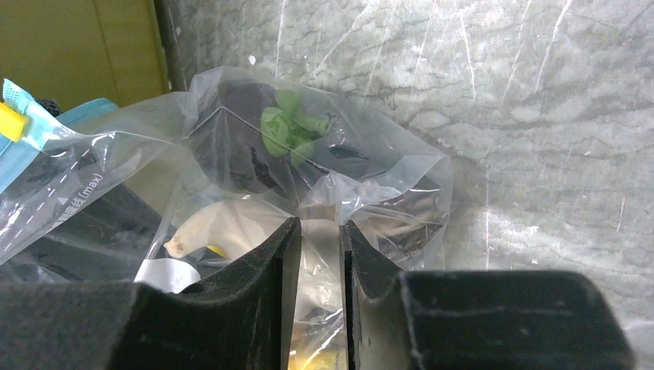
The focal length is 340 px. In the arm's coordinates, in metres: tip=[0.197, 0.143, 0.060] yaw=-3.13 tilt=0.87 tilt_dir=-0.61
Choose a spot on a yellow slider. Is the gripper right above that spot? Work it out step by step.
Yellow slider: at (12, 121)
Where the gripper would land: (340, 215)
Error right in the image: about -0.096 m
Error up in the image: about 0.046 m
Image right, in the arm's axes = (cos(yaw), sin(yaw)) = (cos(-3.13), sin(-3.13)) = (-1.000, -0.012)
Image up, in the arm's axes = (-sin(yaw), cos(yaw)) = (0.012, -1.000)
Move = error right * image right + error up * image up = -0.096 * (-1.000, -0.012) + 0.046 * (0.012, -1.000) = (0.097, -0.045) m
Goal = tip + move = (0.197, 0.143) + (0.097, -0.045) = (0.294, 0.098) m
Length of the move = sqrt(0.097^2 + (-0.045)^2) = 0.107 m
Lined up (within 0.02 m)? 0.107 >= 0.02, so no
